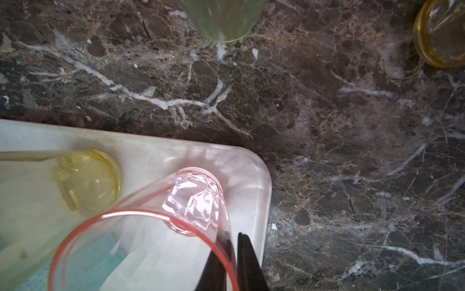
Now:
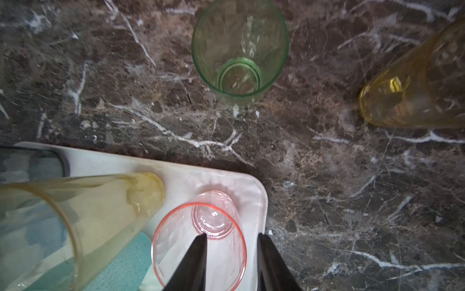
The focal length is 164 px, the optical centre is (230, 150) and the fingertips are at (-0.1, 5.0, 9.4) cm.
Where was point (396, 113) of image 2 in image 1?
out of view
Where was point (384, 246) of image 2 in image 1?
[427, 239]
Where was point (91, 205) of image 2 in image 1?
out of view
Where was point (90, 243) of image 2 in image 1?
out of view
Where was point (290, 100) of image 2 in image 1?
[308, 29]
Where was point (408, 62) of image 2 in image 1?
out of view
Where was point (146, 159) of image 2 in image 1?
[89, 130]
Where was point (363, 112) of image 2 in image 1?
[421, 45]
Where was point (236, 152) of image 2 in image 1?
[224, 115]
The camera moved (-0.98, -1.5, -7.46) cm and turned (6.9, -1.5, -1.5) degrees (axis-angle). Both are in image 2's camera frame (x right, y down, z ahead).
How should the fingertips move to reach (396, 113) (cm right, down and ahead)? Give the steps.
Same point in image 1: out of view, so can't triangulate
Estimated depth ~ 17.1 cm
Right of the camera ~ 17.3 cm
Down from the camera ~ -3.7 cm
From the fingertips = (right, down, depth) - fingertips = (17.3, -3.7, 17.1) - (-0.1, 5.0, 9.4) = (17.4, -8.7, 7.7) cm
Would the fingertips close on that exact spot? no
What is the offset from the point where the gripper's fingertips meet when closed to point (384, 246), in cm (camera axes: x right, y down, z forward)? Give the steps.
Same point in image 1: (427, 239)
Lens distortion: small
Corrected for the turn = (427, 239) rotated by (-6.9, 1.5, 1.5) degrees = (452, 276)
Disparity in x = 452 - 384 = 68 px
Pixels from centre = 452 - 230 = 222 px
Depth = (focal length * move right - pixels from centre * move ahead) / disparity = (164 * (-0.98) - 222 * (-7.46)) / 68 = (-160.72 - (-1656.12)) / 68 = 1495.4 / 68 = 22.0 cm
Right of the camera ~ 20.9 cm
Down from the camera ~ 12.1 cm
From the fingertips = (right, down, depth) - fingertips = (20.9, 12.1, 22.0) - (-0.1, 5.0, 9.4) = (21.0, 7.1, 12.6) cm
Would the fingertips close on that exact spot? no
